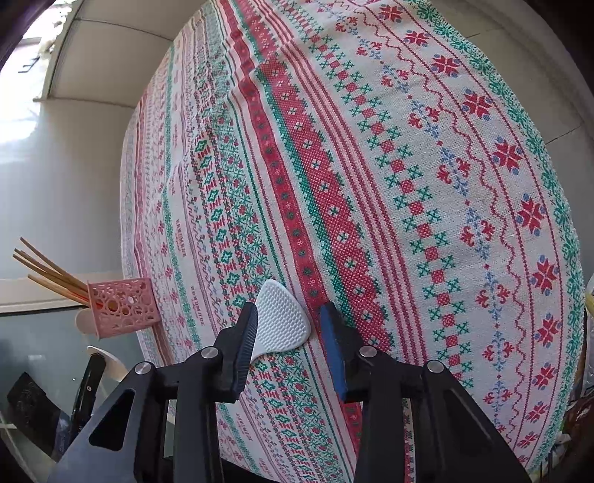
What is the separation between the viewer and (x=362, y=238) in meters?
0.113

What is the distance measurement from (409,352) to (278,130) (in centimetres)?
15.7

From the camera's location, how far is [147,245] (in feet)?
0.952

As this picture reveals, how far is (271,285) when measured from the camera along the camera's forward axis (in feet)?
0.477

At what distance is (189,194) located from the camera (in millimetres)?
201

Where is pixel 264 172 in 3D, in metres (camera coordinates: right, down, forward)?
(-0.017, -0.053, 0.148)

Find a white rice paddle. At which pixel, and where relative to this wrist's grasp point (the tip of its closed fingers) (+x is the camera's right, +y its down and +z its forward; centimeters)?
(281, 323), offset (-0.7, 1.0, 1.5)

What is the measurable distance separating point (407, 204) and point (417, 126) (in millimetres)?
41

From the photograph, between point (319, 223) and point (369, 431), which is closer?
point (369, 431)

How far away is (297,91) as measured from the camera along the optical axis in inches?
4.95

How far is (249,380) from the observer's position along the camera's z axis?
17.4 centimetres

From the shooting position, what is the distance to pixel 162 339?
28.9 cm

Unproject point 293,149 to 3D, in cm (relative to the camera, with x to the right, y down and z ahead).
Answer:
(0.2, -6.3, 13.2)

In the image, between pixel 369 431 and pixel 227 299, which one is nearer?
pixel 369 431

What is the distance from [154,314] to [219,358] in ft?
0.868

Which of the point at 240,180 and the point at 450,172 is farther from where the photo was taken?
the point at 240,180

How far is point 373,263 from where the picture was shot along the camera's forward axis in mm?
110

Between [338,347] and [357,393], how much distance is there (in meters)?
0.022
